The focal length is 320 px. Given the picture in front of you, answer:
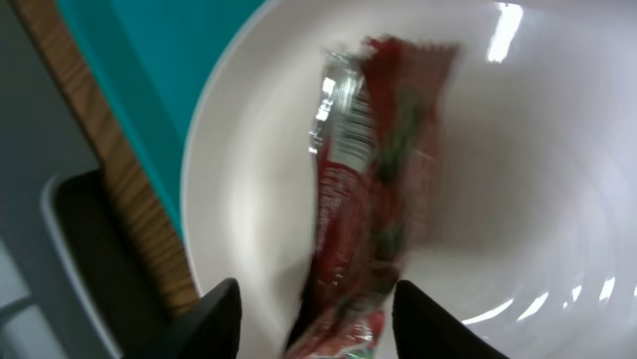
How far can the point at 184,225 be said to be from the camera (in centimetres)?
13.1

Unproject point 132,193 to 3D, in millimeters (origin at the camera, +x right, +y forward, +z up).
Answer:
(-102, 180, -9)

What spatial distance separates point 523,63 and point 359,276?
0.261ft

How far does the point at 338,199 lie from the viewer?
0.320 ft

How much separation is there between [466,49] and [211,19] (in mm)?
99

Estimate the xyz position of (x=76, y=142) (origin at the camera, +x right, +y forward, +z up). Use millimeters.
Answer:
(-134, 179, 20)

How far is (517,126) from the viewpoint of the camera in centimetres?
9.7

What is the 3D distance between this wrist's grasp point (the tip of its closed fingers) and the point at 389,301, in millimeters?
31

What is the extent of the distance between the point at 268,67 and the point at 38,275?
0.459 feet

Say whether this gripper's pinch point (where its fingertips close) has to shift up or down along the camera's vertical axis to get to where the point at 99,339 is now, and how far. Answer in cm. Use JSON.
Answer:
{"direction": "down", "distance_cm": 4.1}

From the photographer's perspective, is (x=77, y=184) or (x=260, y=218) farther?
(x=77, y=184)

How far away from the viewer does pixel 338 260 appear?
10.0cm

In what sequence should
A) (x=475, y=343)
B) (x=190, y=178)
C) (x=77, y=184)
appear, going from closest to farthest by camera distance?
(x=475, y=343) → (x=190, y=178) → (x=77, y=184)

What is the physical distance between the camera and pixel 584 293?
0.094 m

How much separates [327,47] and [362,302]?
8.3cm

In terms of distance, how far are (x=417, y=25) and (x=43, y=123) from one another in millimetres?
191

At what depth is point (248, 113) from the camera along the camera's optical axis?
0.118 m

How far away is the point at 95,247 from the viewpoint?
171mm

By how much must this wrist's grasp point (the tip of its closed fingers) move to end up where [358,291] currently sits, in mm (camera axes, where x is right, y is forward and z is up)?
(14, 7, -1)

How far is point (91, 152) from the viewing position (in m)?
0.182

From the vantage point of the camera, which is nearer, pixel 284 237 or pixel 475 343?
pixel 475 343

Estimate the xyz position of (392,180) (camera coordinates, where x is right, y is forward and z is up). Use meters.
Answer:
(0.021, 0.088, -0.001)

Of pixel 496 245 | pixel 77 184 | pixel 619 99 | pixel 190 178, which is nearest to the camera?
pixel 619 99

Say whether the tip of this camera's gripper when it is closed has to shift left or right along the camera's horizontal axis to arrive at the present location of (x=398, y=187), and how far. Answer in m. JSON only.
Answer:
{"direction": "right", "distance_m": 0.023}

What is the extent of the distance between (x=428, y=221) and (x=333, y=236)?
0.119 feet

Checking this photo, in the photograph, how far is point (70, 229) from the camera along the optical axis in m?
0.162

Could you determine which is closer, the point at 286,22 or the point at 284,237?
the point at 286,22
